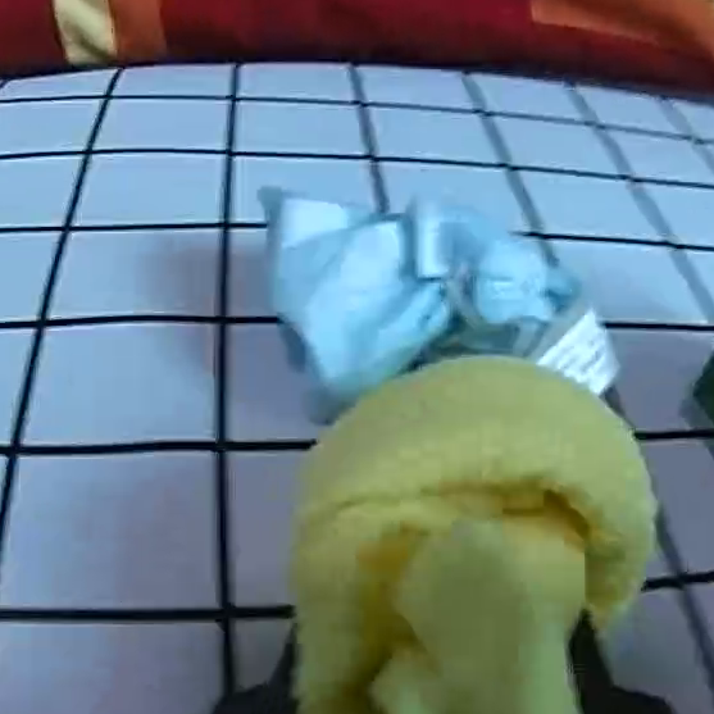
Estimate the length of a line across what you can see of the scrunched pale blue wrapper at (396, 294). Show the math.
True span: about 6.7 cm
Edge pixels: (272, 305), (577, 279)
Apparent span = sqrt((577 - 272)^2 + (305 - 279)^2) = 306 px
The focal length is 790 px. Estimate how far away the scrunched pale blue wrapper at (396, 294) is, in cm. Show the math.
Distance = focal length * true span / apparent span = 790 * 6.7 / 306 = 17.3 cm
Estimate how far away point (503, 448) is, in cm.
10.2
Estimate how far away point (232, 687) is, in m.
0.13
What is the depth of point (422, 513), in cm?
10.0
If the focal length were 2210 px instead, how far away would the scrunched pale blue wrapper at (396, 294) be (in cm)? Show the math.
Distance = focal length * true span / apparent span = 2210 * 6.7 / 306 = 48.4 cm
